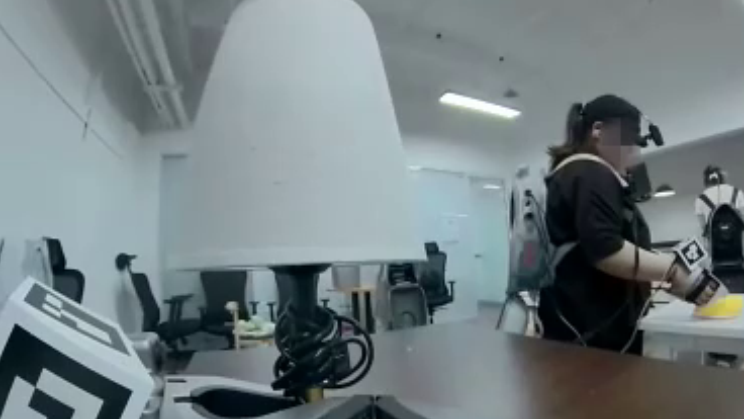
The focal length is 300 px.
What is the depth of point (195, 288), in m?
3.045
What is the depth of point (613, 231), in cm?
72.5
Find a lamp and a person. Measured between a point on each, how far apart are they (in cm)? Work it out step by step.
Lamp: pixel (290, 132), depth ≈ 12.8 cm
Person: pixel (599, 233), depth ≈ 73.4 cm
Gap in the image plane ≈ 62.9 cm
Depth gap = 73.4 − 12.8 = 60.6 cm
Total distance = √(gap in the image plane² + depth gap²) = √(62.9² + 60.6²) = 87.3 cm
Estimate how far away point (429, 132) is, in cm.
440.5
